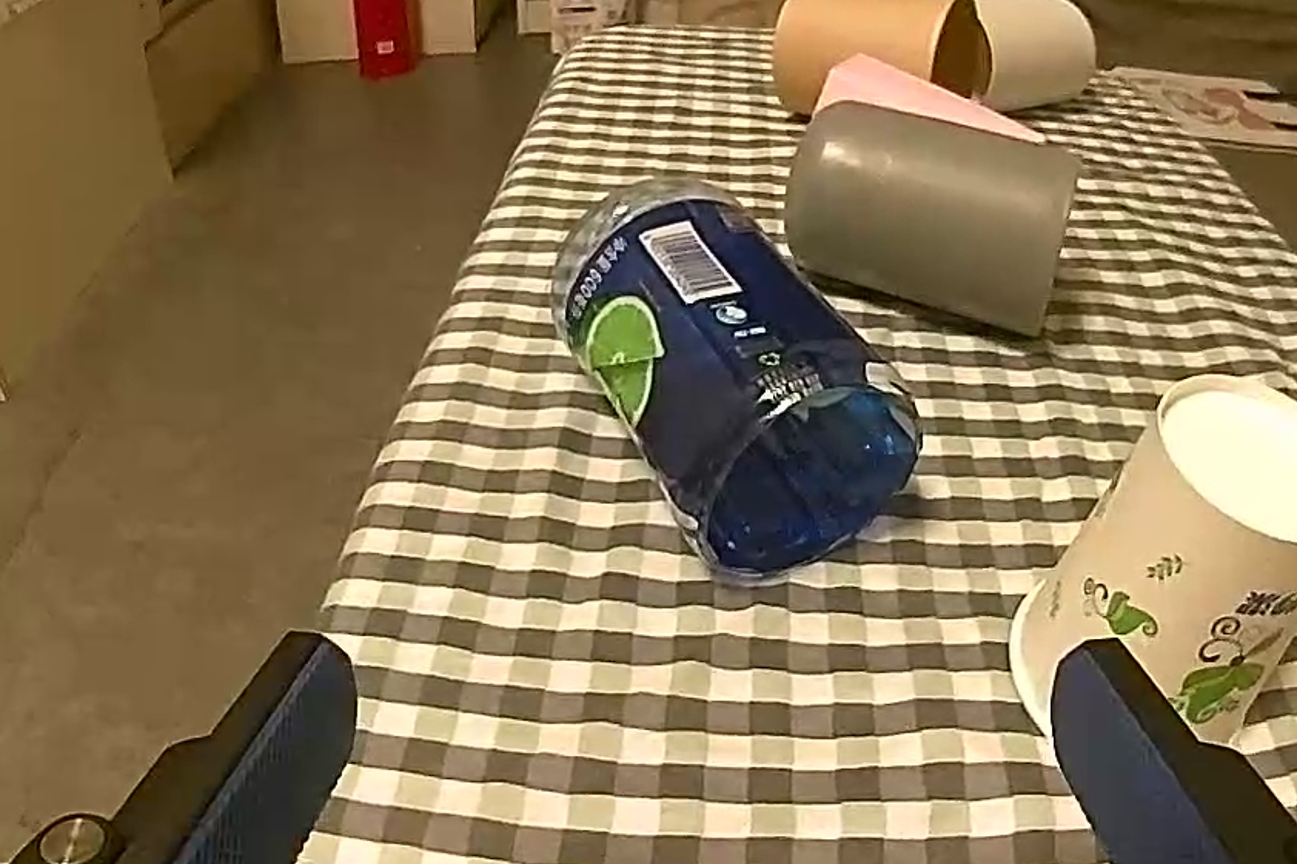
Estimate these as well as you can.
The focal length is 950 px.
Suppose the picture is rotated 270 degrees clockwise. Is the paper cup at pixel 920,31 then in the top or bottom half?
Top.
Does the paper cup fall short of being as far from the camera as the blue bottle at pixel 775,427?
No.
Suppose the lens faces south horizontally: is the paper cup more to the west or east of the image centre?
West.
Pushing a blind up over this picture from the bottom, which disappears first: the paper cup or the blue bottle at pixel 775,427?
The blue bottle.
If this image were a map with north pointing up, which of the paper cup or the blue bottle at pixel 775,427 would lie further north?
The paper cup.
